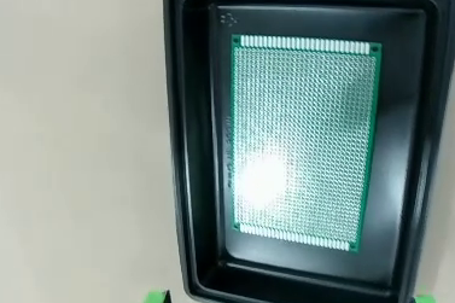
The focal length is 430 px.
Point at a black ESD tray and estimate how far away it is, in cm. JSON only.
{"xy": [336, 289], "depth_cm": 25.9}
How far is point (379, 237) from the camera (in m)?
0.243
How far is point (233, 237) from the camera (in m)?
0.273
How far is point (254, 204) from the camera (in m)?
0.260
